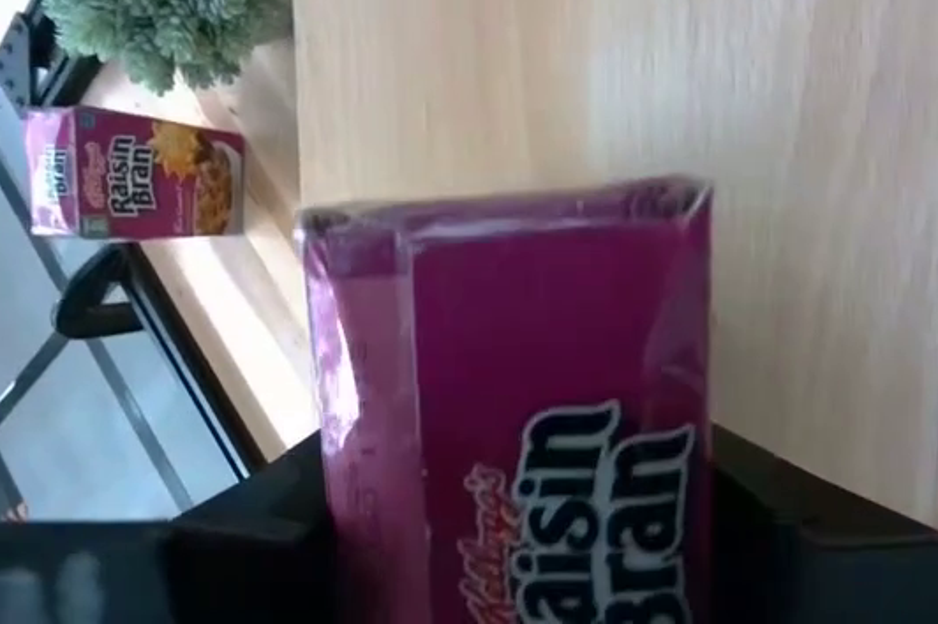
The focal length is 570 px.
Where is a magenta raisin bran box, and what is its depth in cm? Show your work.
Pixel: (508, 309)
Edge pixels: (318, 401), (706, 401)
Size in pixels = 706 - 318 = 388 px
Real size ≈ 4.3 cm
Depth = focal length × real size / size in pixels = 570 × 4.3 / 388 = 6.3 cm
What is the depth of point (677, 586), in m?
0.063
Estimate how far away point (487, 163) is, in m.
0.181
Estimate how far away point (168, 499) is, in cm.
176.2
